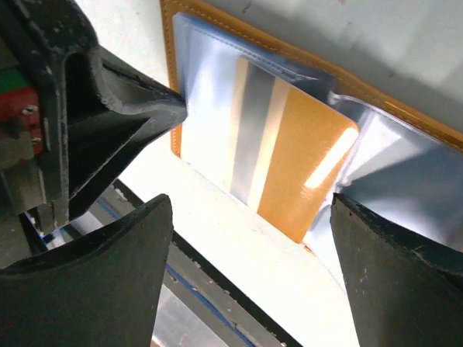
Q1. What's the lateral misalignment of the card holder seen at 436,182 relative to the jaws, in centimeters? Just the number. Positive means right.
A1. 6.3

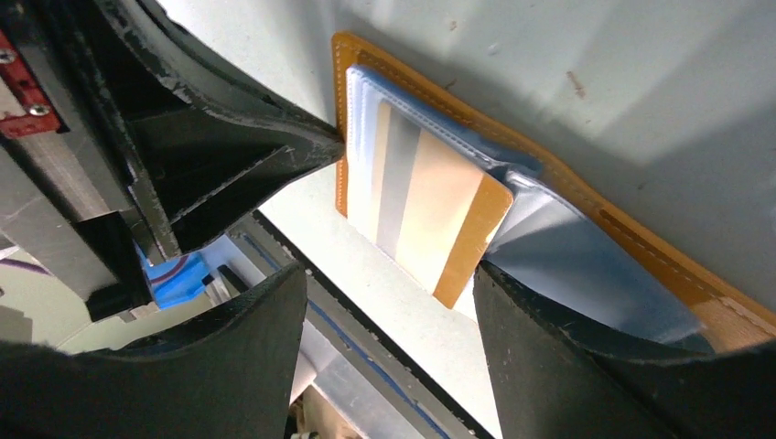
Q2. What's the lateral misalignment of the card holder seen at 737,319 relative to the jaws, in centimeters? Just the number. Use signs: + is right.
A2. 8.8

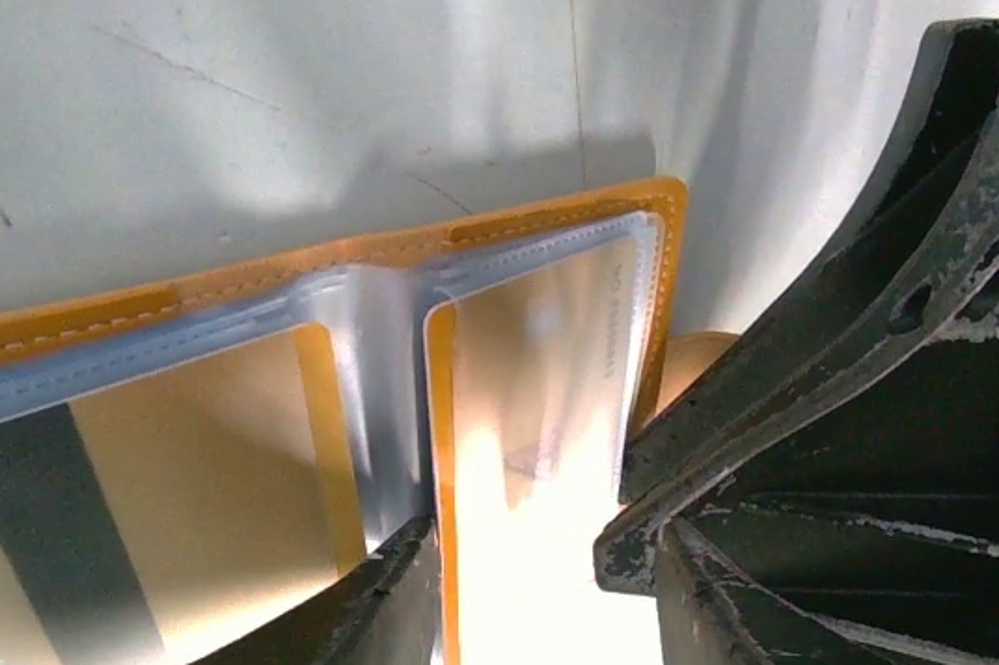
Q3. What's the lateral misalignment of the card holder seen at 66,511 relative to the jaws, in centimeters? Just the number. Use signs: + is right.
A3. -6.3

